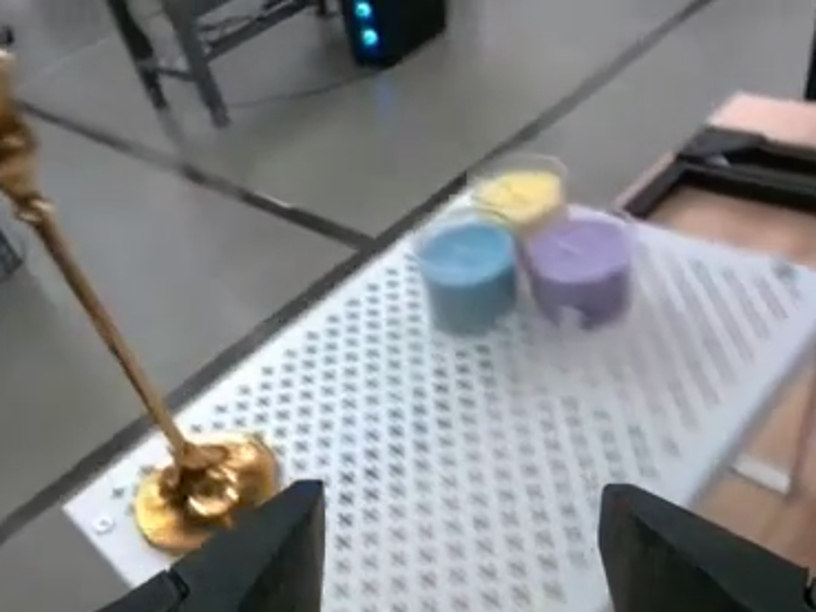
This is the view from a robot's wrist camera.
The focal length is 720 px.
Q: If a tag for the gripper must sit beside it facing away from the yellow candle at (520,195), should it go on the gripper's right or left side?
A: left
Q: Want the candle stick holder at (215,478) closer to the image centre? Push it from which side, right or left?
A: left
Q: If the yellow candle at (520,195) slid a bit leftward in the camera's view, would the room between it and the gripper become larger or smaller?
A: smaller
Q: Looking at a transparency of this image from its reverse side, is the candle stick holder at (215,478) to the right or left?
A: right
